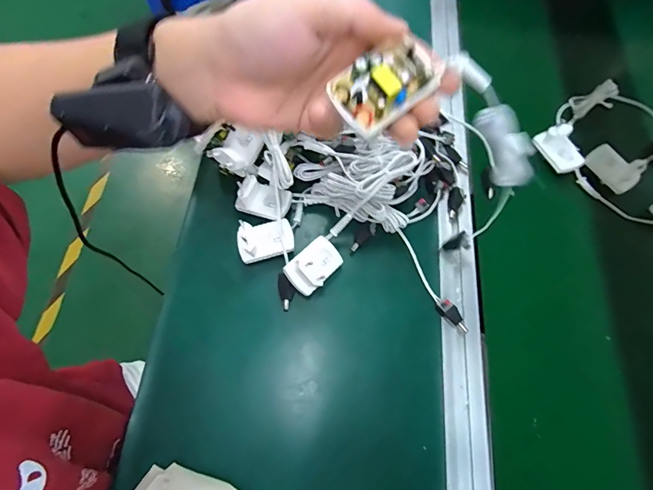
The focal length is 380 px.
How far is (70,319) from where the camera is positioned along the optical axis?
3.476ft

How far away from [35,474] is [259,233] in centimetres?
25.9

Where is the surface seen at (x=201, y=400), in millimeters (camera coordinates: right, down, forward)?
(-130, 160, 392)

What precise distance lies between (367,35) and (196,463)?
39.7cm

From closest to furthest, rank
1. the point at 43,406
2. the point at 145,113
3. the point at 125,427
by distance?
the point at 145,113 < the point at 43,406 < the point at 125,427

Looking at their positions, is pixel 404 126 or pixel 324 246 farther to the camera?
pixel 324 246

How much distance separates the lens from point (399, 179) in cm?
43.5

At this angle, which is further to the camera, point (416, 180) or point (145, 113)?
point (416, 180)

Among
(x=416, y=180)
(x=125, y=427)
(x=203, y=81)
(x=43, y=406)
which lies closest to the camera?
(x=203, y=81)

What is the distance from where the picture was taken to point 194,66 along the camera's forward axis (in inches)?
8.57

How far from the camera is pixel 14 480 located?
21.0 cm

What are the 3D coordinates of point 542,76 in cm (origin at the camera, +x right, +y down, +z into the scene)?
(41.8, -32.6, 73.5)

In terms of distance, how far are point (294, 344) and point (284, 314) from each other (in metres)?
0.035

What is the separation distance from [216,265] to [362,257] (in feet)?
0.533

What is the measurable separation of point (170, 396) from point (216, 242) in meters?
0.165

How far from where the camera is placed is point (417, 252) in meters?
0.444

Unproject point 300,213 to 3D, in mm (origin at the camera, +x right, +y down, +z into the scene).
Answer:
(-31, -37, 444)

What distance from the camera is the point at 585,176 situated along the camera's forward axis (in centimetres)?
48.2

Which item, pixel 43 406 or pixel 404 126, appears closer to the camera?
pixel 404 126

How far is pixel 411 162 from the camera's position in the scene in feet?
1.319

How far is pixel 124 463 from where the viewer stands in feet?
1.129

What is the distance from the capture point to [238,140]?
41.2cm

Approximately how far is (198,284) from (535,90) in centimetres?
73.5
